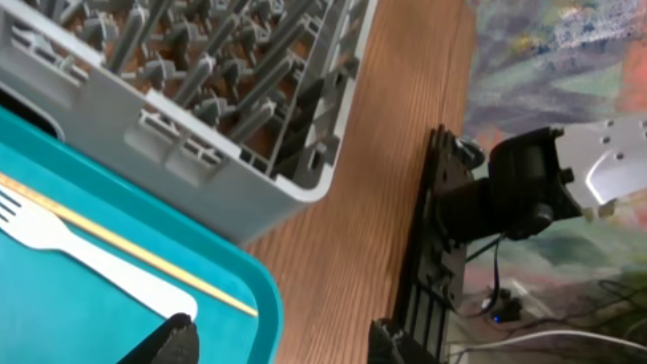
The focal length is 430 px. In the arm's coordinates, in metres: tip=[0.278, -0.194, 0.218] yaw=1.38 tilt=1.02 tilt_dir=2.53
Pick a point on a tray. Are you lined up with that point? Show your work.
Tray: at (41, 326)
Where the gripper would land, going straight down: (82, 363)
Gap right in the image ~ -0.028 m
Gap up in the image ~ 0.021 m
Image right, in the arm's axes = (cos(yaw), sin(yaw)) = (cos(1.38), sin(1.38)) = (0.190, 0.982)
Image up, in the arm's axes = (-sin(yaw), cos(yaw)) = (-0.982, 0.190)
Move = gap right * image right + gap up * image up = -0.028 * (0.190, 0.982) + 0.021 * (-0.982, 0.190) = (-0.026, -0.024) m
New position = tip + move = (0.278, -0.194) + (-0.026, -0.024) = (0.252, -0.218) m
Length of the move = sqrt((-0.026)**2 + (-0.024)**2) = 0.035 m
Lined up (within 0.02 m)? 0.035 >= 0.02, so no
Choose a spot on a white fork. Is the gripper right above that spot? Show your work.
White fork: at (33, 226)
Where the gripper would land, going straight down: (82, 363)
Gap right in the image ~ -0.045 m
Gap up in the image ~ 0.081 m
Image right, in the arm's axes = (cos(yaw), sin(yaw)) = (cos(1.38), sin(1.38)) = (0.190, 0.982)
Image up, in the arm's axes = (-sin(yaw), cos(yaw)) = (-0.982, 0.190)
Move = gap right * image right + gap up * image up = -0.045 * (0.190, 0.982) + 0.081 * (-0.982, 0.190) = (-0.088, -0.029) m
New position = tip + move = (0.278, -0.194) + (-0.088, -0.029) = (0.190, -0.223) m
Length of the move = sqrt((-0.088)**2 + (-0.029)**2) = 0.093 m
Lined up (within 0.02 m)? 0.093 >= 0.02, so no
